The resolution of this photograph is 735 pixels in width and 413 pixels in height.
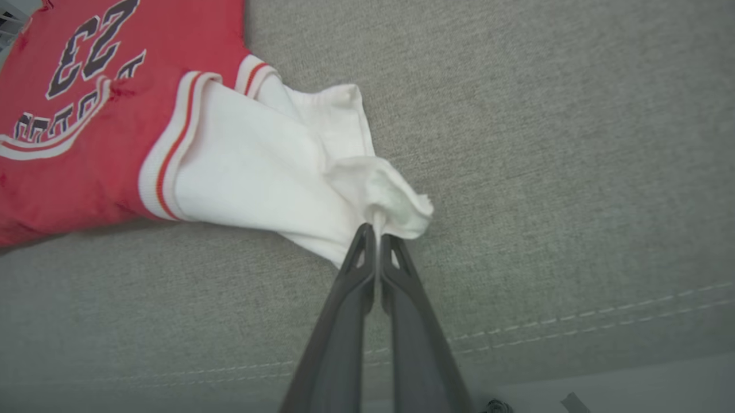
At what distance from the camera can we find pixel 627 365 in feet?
0.29

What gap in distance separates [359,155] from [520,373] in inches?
3.94

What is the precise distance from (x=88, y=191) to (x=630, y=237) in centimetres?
22.8

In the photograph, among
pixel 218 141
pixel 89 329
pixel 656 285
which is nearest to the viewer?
pixel 656 285

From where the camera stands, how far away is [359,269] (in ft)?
0.27

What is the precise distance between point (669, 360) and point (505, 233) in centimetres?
6.6

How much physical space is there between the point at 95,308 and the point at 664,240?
0.26 metres

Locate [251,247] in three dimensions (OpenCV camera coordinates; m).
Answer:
(-0.052, 0.019, 0.128)

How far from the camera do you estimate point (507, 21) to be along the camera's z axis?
0.12 metres

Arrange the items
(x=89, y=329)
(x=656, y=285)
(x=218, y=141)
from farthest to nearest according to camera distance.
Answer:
(x=89, y=329) → (x=218, y=141) → (x=656, y=285)

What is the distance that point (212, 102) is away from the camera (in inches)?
4.76

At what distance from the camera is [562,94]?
0.333 feet

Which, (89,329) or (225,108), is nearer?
(225,108)

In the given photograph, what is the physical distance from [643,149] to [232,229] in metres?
0.17

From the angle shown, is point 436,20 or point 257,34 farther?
point 257,34

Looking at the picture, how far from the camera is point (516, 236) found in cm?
9.9

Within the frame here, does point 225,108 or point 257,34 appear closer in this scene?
point 225,108

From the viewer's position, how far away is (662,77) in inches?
3.68

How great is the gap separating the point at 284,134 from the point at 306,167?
0.02m

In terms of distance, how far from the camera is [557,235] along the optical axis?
3.78 inches

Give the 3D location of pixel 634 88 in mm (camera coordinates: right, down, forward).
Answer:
(95, -41, 95)

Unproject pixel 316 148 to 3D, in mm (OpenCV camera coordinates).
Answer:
(-21, -24, 116)

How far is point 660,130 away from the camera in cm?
9.1
